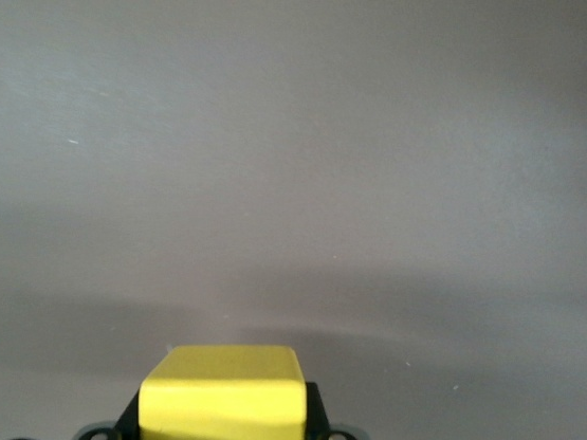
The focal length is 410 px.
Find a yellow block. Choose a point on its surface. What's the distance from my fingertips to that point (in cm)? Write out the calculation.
Where the fingertips would meet: pixel (232, 404), depth ≈ 16.4 cm
Yellow block: pixel (222, 407), depth ≈ 13.2 cm
Forward = object depth − fingertip depth = 13.2 − 16.4 = -3.2 cm
Right of the fingertips ≈ -0.1 cm
Down from the fingertips ≈ -1.0 cm
Distance = √(forward² + right² + down²) = √((-3.2)² + (-0.1)² + (-1.0)²) = 3.4 cm
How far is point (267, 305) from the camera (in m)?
0.264
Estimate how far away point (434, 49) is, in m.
0.241
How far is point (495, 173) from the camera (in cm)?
25.1
